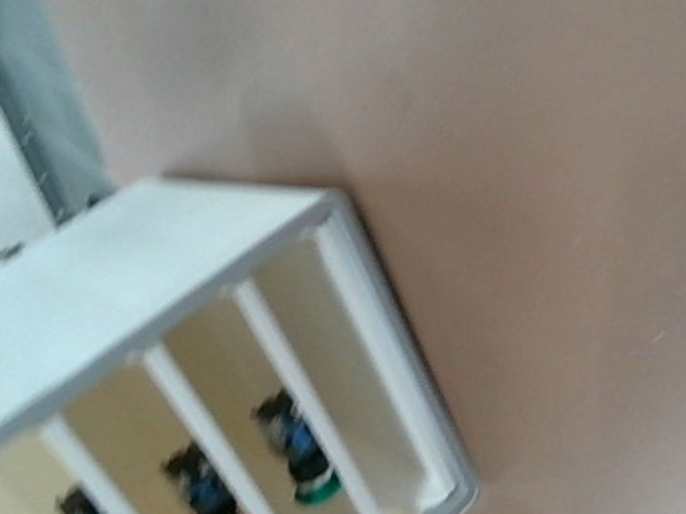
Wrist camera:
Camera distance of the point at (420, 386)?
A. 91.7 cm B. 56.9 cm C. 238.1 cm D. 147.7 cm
B
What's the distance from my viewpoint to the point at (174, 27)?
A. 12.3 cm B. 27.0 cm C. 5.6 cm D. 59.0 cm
D
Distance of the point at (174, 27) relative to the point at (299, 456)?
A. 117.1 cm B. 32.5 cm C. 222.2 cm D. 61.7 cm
B
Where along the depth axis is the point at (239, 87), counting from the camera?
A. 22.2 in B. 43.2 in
A
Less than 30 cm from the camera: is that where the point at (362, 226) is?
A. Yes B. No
B
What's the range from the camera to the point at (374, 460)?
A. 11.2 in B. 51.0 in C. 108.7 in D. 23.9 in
D
